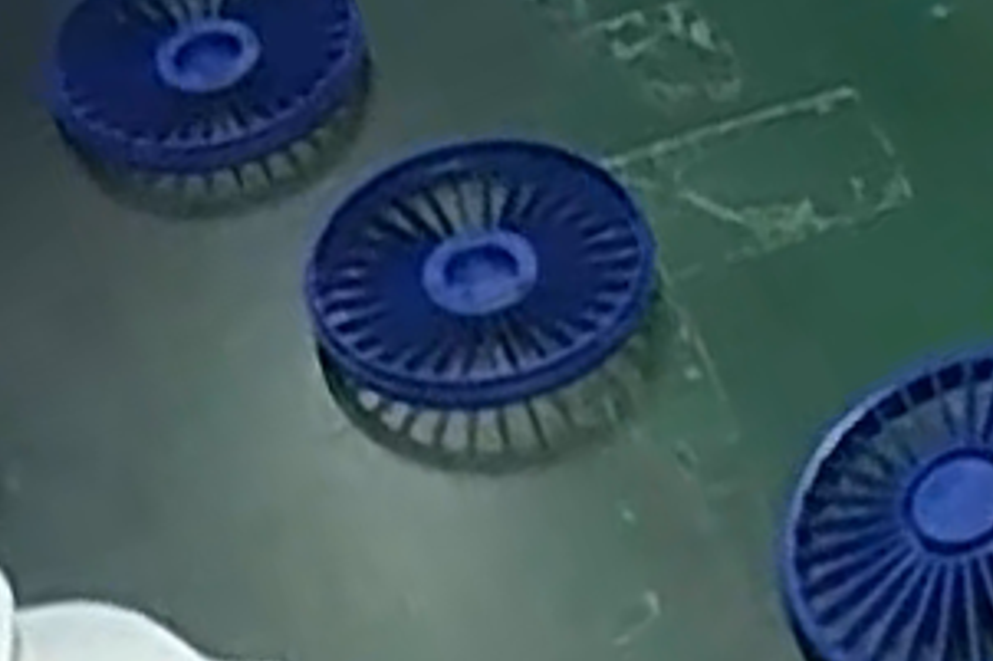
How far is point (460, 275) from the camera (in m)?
0.524
